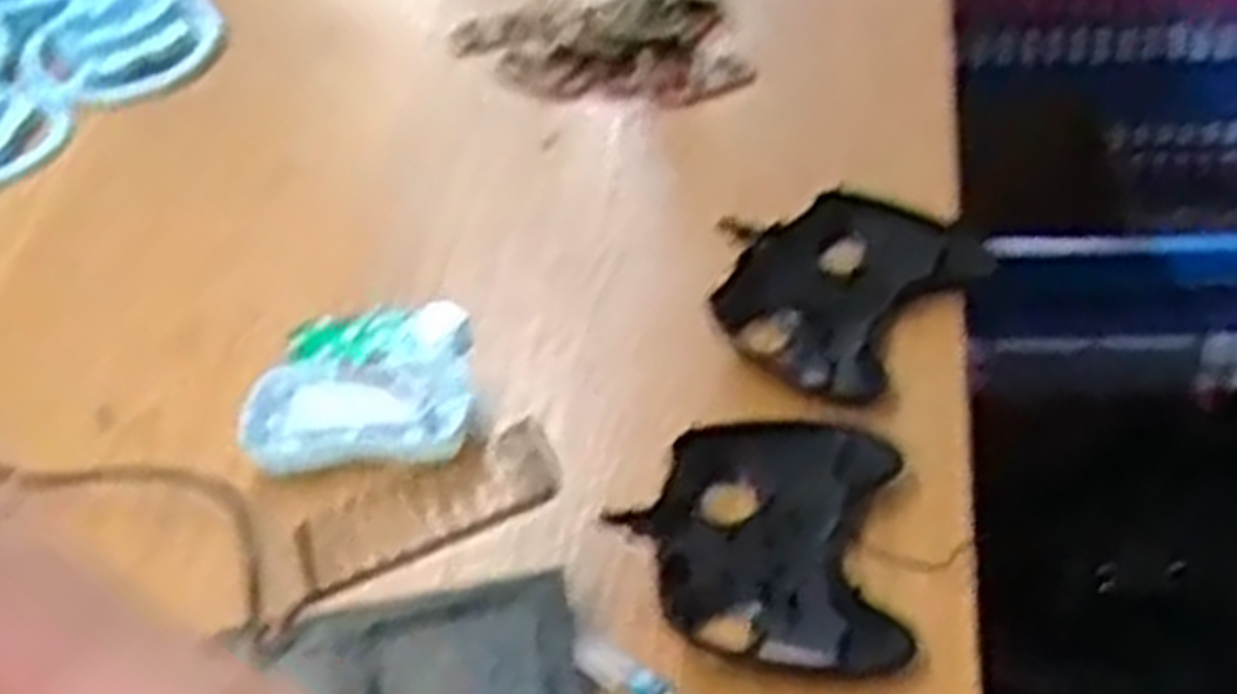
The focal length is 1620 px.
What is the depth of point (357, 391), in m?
0.66
